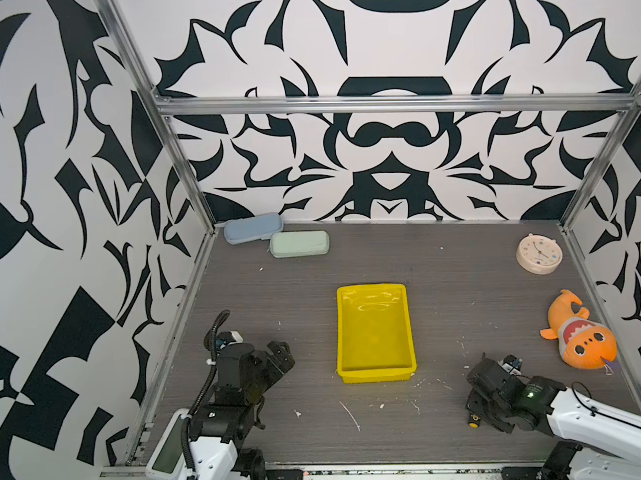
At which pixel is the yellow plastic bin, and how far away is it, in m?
(376, 343), 0.972 m
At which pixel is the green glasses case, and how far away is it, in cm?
(304, 242), 114.5 cm
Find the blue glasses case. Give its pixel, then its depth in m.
(235, 231), 1.181 m
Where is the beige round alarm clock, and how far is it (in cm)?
(538, 254), 112.2 cm
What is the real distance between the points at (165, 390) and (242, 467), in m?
0.372
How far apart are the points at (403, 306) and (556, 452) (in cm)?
43.8
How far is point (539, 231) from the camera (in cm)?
122.3
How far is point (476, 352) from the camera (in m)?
0.947
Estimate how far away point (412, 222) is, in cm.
127.7
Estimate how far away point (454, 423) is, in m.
0.847
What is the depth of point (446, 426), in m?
0.837
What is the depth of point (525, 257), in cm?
110.7
